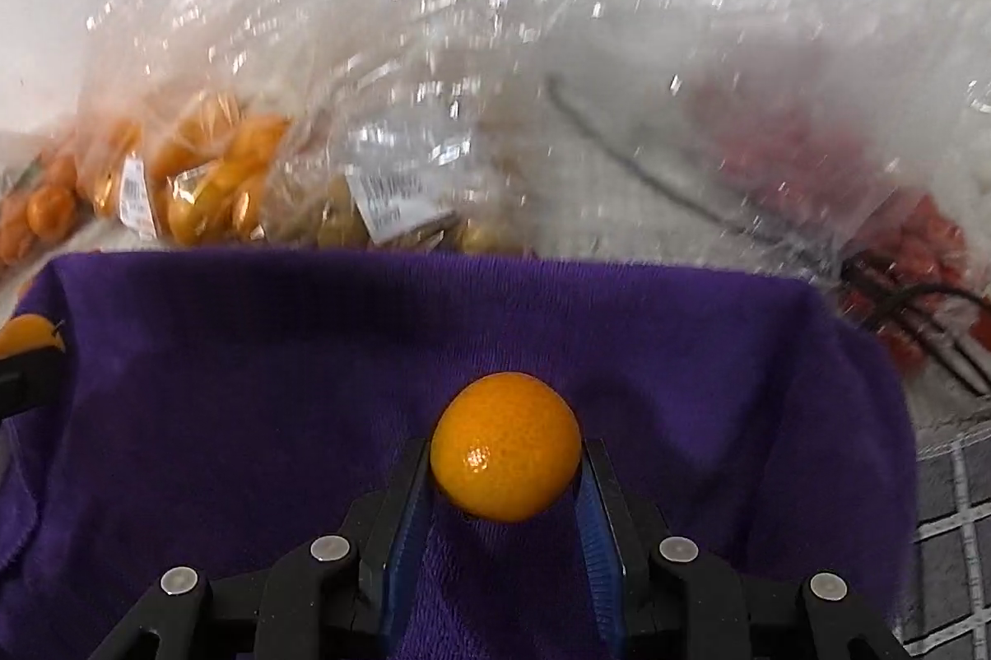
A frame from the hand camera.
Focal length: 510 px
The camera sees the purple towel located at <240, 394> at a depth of 162 mm.
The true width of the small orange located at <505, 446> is 32 mm.
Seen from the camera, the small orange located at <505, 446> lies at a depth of 99 mm.
